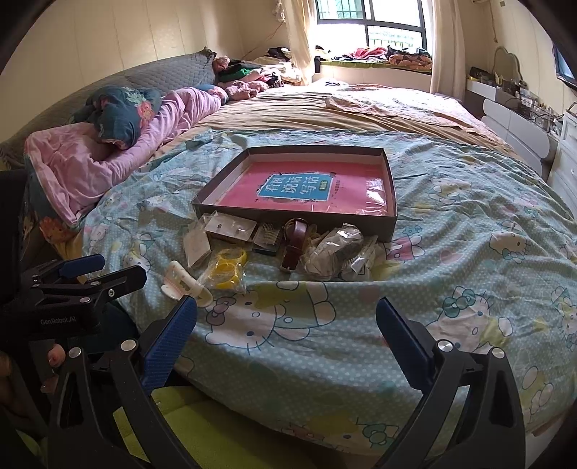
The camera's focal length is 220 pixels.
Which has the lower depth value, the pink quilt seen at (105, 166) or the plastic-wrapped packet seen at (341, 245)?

The nearer one is the plastic-wrapped packet.

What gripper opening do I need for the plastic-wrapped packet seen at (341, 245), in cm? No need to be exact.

That'd be about 3 centimetres.

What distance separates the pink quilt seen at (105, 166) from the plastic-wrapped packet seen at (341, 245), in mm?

710 millimetres

